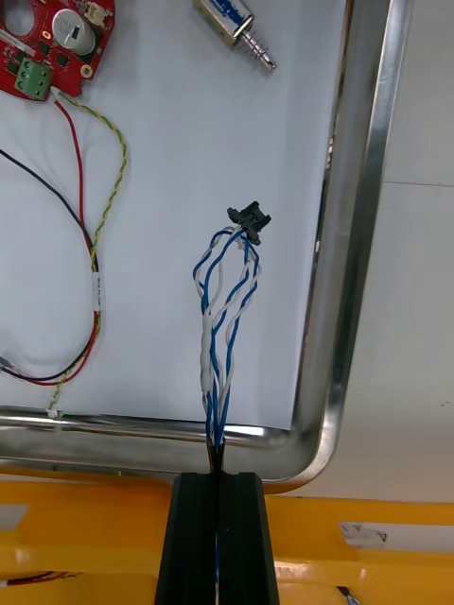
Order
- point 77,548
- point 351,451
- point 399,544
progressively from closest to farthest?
1. point 77,548
2. point 399,544
3. point 351,451

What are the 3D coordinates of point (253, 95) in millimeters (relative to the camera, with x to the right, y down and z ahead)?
(19, -114, 204)

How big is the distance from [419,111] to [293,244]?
101 millimetres

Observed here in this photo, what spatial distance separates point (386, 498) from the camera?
26.8 cm

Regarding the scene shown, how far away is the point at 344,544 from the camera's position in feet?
0.72

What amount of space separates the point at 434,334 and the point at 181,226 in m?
0.17

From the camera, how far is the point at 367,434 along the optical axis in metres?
0.26

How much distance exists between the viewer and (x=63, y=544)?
199mm

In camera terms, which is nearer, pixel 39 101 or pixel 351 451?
pixel 39 101

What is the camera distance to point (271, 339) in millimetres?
237

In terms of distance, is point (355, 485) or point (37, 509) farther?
point (355, 485)

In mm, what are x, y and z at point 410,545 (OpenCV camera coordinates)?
(114, 146, 221)

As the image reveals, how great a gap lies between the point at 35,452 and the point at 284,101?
256 millimetres

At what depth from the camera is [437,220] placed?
222mm

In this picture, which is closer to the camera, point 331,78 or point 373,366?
point 331,78

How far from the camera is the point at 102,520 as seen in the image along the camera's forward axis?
0.22 m

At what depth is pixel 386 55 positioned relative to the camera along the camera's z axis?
0.566 ft

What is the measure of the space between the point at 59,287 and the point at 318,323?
0.523ft

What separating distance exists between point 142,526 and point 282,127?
9.66 inches

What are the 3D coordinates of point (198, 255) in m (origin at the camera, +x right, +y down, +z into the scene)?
(-0.012, -0.028, 0.225)

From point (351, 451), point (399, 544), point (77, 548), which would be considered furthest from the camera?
point (351, 451)

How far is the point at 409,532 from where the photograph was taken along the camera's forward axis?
23.6 centimetres

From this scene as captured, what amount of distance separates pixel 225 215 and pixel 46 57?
12.6 cm
